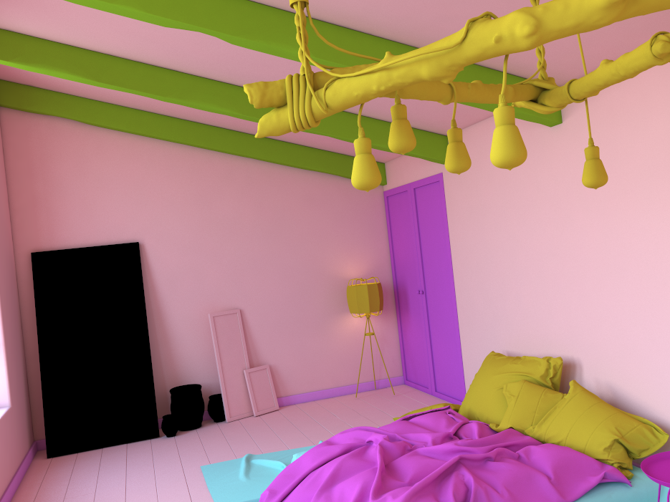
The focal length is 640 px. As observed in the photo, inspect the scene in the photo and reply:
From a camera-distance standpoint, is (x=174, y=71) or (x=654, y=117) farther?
(x=174, y=71)

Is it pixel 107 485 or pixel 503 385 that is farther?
pixel 107 485

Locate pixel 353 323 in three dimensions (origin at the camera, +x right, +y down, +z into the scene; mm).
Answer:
(242, 940, 8248)

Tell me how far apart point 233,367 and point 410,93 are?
5.77 meters

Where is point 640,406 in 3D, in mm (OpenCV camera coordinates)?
(2144, 1090, 4442)

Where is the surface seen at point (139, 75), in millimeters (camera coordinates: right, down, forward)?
(-1762, -1581, 5734)

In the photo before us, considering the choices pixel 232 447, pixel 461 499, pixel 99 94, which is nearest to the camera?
pixel 461 499

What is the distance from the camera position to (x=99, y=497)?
5350mm

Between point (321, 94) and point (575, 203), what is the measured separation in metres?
3.37

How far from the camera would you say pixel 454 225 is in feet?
22.0

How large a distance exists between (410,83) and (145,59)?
434 centimetres

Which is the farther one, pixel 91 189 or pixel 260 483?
pixel 91 189

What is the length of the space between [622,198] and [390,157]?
3878 millimetres

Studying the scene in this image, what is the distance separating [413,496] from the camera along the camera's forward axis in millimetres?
3641

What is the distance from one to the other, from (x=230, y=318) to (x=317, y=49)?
164 inches

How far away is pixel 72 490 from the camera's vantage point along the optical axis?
5591 mm

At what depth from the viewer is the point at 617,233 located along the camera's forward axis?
177 inches

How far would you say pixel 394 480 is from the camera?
398cm

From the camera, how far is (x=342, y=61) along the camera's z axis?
4.39 metres

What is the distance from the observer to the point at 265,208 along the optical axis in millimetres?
7951

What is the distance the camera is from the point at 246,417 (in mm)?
7534

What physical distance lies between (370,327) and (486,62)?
174 inches

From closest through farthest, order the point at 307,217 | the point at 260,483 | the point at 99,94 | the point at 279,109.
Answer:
the point at 279,109 → the point at 260,483 → the point at 99,94 → the point at 307,217
